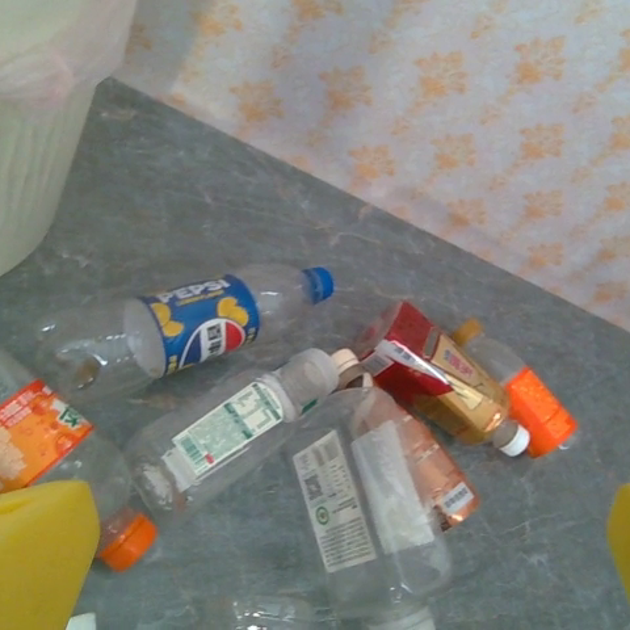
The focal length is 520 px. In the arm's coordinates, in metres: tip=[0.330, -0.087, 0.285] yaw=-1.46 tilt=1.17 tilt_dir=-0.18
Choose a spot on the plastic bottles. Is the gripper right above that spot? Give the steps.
Plastic bottles: at (201, 328)
Where the gripper would land: (81, 624)
Error right in the picture ~ 0.019 m
Error up in the picture ~ 0.169 m
Picture right, in the arm's axes = (cos(yaw), sin(yaw)) = (cos(-1.46), sin(-1.46)) = (0.111, -0.994)
Picture up, in the arm's axes = (-sin(yaw), cos(yaw)) = (0.994, 0.111)
Move = error right * picture right + error up * picture up = 0.019 * (0.111, -0.994) + 0.169 * (0.994, 0.111) = (0.170, 0.000) m
Goal = tip + move = (0.330, -0.087) + (0.170, 0.000) = (0.500, -0.087) m
Length of the move = sqrt(0.170**2 + 0.000**2) = 0.170 m
Lined up (within 0.02 m)? 0.170 >= 0.02, so no
